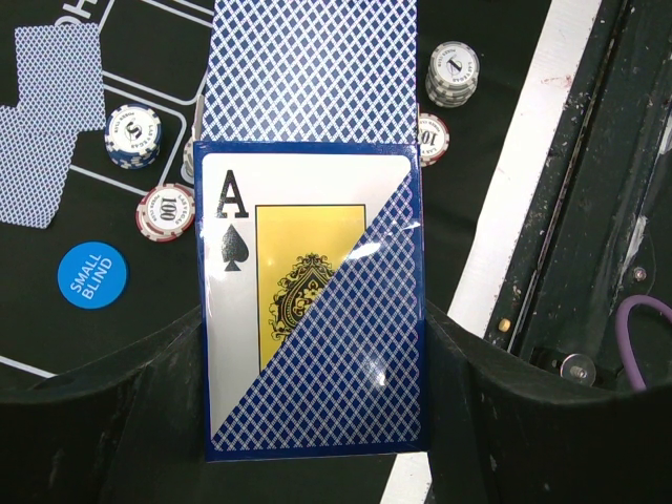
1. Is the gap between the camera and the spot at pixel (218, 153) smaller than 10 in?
Yes
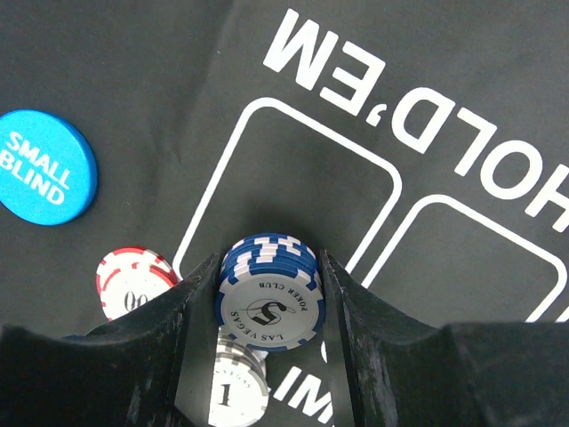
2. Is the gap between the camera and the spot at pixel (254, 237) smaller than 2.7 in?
No
